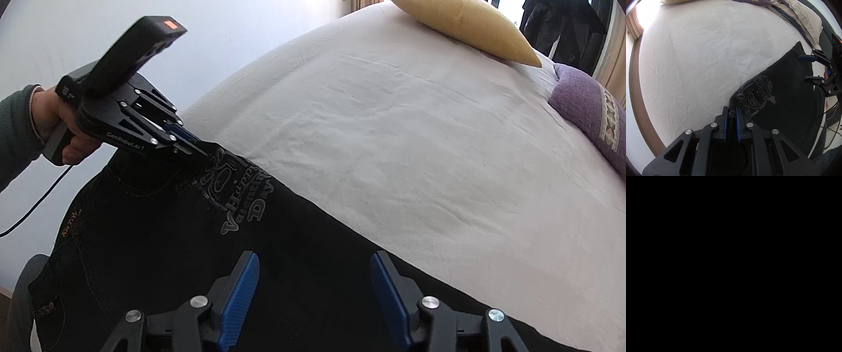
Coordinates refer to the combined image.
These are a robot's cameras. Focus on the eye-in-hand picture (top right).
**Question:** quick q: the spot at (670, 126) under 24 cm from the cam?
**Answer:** Yes.

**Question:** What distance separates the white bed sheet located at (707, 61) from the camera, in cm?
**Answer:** Estimated at 16.9 cm.

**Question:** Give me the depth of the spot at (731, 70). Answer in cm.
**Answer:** Maybe 17.7 cm.

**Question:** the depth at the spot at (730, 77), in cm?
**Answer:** The depth is 17.2 cm.

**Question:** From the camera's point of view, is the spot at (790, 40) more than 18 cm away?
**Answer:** Yes.

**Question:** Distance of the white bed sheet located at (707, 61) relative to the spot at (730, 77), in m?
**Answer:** I get 0.061 m.

